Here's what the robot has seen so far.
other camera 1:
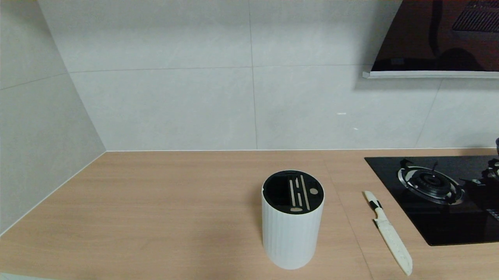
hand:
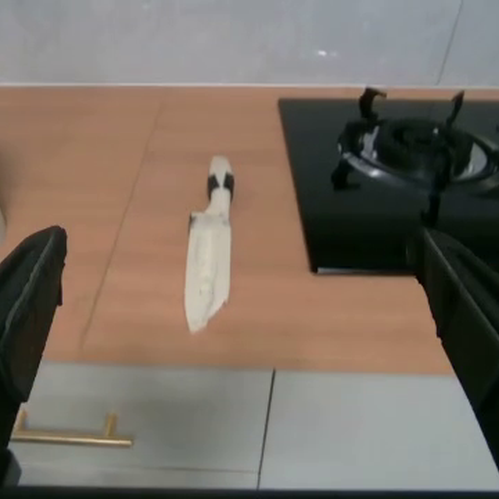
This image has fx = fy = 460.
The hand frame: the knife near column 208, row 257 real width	4.1 centimeters
